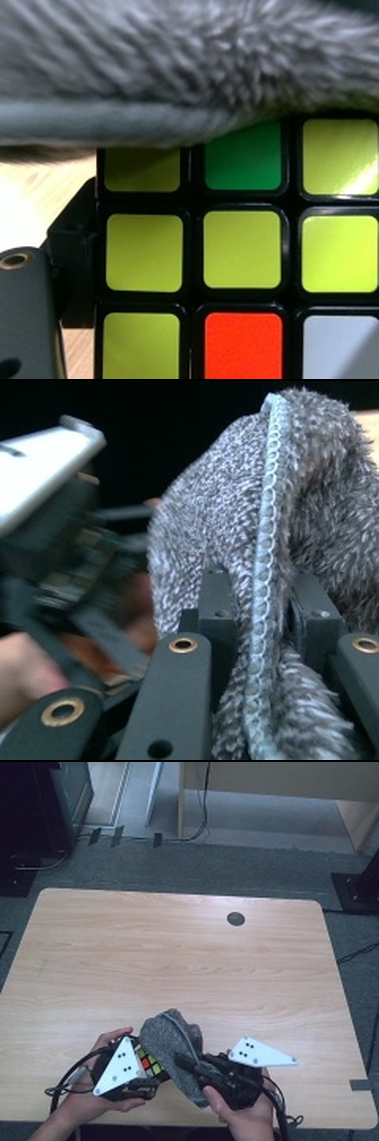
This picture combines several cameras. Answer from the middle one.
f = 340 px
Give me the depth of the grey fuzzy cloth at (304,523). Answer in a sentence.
The z-distance from the camera to the grey fuzzy cloth at (304,523) is 9.4 centimetres.

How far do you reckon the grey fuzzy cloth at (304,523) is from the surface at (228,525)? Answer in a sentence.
Measured point to point, the grey fuzzy cloth at (304,523) and the surface at (228,525) are 2.2 centimetres apart.

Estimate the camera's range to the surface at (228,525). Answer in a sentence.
Looking through the camera, the surface at (228,525) is about 9.4 centimetres away.

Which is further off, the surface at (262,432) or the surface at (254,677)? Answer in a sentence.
Of the surface at (262,432) and the surface at (254,677), the one sitting further away is the surface at (262,432).

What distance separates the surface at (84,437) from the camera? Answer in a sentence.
The depth of the surface at (84,437) is 14.8 centimetres.

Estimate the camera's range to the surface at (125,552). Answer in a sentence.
The distance from the camera to the surface at (125,552) is 17.7 centimetres.

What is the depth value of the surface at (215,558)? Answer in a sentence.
Along the camera's viewing axis, the surface at (215,558) is 9.7 centimetres out.

